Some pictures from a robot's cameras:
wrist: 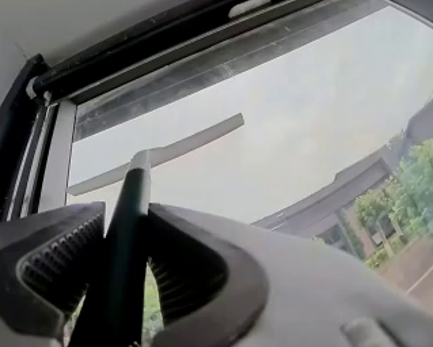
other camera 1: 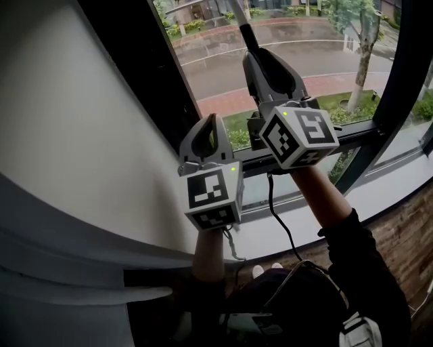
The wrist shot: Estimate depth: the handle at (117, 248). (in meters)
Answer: Estimated at 0.091 meters.
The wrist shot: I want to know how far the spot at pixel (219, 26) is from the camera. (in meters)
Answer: Somewhere near 0.271 meters.
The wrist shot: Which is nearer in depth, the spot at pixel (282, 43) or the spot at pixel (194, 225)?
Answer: the spot at pixel (194, 225)
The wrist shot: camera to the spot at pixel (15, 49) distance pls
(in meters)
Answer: 0.230 meters.
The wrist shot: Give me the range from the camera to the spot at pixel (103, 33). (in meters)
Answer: Roughly 0.309 meters.
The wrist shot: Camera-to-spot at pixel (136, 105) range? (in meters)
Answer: Maybe 0.339 meters.
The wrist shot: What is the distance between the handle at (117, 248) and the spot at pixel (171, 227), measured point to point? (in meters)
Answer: About 0.029 meters apart.
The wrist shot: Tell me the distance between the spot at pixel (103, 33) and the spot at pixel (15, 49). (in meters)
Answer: Somewhere around 0.208 meters.
